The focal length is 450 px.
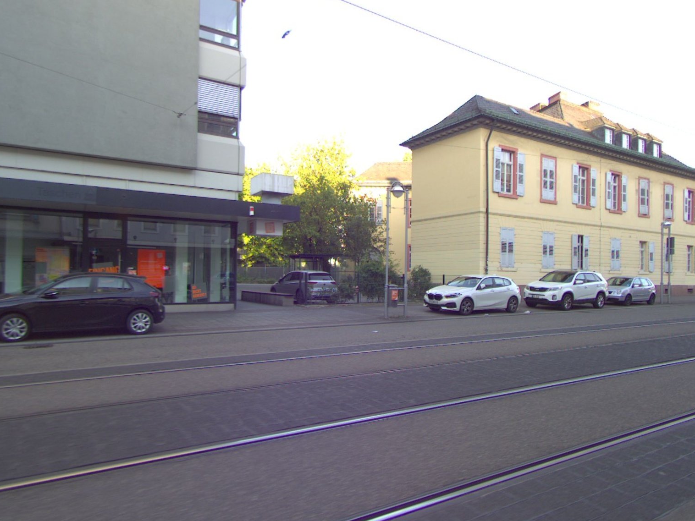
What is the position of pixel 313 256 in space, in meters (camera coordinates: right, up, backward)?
(-3.01, 0.35, -39.49)

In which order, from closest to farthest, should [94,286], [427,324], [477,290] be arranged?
[94,286], [427,324], [477,290]

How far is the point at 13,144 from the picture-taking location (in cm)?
1296

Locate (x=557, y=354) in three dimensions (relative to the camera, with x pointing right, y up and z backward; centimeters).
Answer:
(350, -151, -769)

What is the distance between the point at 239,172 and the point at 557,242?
19.4m

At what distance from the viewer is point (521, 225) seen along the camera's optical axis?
2514 centimetres

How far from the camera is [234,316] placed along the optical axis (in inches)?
546

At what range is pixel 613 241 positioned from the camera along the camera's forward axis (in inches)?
1190

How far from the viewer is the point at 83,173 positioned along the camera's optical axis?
14.0 meters

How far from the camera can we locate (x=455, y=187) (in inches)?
969

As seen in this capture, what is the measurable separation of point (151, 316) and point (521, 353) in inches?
330

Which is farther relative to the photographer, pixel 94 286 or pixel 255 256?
pixel 255 256

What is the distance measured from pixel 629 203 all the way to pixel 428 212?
1540 centimetres

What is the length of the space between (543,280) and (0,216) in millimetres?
21624

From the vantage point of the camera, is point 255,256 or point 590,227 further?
point 255,256

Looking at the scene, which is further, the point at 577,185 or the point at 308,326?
the point at 577,185

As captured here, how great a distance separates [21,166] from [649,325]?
1824 cm

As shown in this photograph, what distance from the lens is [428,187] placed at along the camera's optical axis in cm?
2633

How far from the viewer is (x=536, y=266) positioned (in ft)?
84.8

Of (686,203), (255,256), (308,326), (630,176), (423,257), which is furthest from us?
(255,256)

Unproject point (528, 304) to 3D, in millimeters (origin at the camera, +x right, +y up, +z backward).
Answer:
(7992, -1905, -20338)

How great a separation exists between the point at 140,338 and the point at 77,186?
524 centimetres

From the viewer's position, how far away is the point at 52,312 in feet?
32.1
